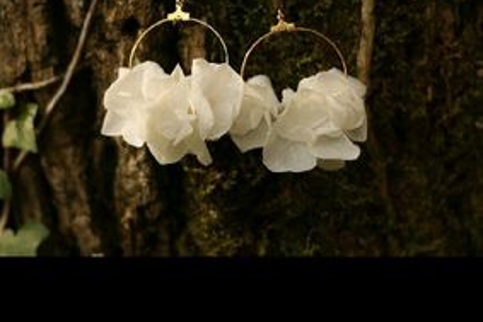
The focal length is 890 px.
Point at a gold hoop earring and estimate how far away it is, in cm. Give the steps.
Pixel: (302, 113)
Edge pixels: (241, 67), (357, 155)
Apparent span = √((357 − 241)² + (155 − 67)²) = 146 px
True span ≈ 4.7 cm
Distance = focal length × true span ÷ apparent span = 890 × 4.7 ÷ 146 = 28.7 cm
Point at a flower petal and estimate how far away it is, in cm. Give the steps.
Pixel: (215, 96)
Edge pixels: (210, 62), (217, 137)
Apparent span = √((217 − 210)² + (137 − 62)²) = 75 px
True span ≈ 2.4 cm
Distance = focal length × true span ÷ apparent span = 890 × 2.4 ÷ 75 = 28.5 cm
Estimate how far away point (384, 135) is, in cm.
32.5
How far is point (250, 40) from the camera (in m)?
0.316
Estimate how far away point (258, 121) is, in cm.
29.0
